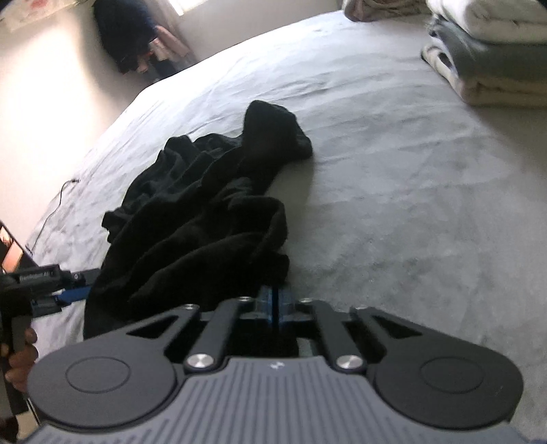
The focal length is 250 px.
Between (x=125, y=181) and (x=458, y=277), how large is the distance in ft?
1.759

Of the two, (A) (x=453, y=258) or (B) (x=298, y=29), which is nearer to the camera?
(A) (x=453, y=258)

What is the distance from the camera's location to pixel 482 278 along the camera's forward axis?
0.363 feet

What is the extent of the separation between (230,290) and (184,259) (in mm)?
36

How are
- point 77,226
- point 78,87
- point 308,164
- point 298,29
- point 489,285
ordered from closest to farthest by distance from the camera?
point 489,285 < point 308,164 < point 77,226 < point 298,29 < point 78,87

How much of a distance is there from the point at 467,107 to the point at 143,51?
8.224 ft

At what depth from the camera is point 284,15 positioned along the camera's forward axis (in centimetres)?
164.1

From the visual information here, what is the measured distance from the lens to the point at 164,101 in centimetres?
83.0

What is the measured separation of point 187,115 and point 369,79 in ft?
1.336

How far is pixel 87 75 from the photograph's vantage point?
56.11 inches

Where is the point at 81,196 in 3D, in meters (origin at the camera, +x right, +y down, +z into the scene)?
(-0.568, -0.091, 0.582)

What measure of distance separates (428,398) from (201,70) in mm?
1214

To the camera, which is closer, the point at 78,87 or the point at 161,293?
the point at 161,293

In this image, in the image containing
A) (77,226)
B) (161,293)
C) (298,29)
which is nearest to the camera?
(161,293)

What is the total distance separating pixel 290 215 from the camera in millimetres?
206

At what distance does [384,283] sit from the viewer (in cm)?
13.9

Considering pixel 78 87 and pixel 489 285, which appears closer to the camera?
pixel 489 285

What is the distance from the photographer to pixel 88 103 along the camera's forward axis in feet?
4.902

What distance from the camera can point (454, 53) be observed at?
157mm

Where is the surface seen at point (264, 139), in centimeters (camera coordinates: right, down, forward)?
(-1.1, -8.2, 22.8)

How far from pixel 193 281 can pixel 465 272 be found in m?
0.171

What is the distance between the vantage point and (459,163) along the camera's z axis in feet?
0.537

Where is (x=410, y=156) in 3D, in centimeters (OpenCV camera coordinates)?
(11.6, -6.1, 19.1)
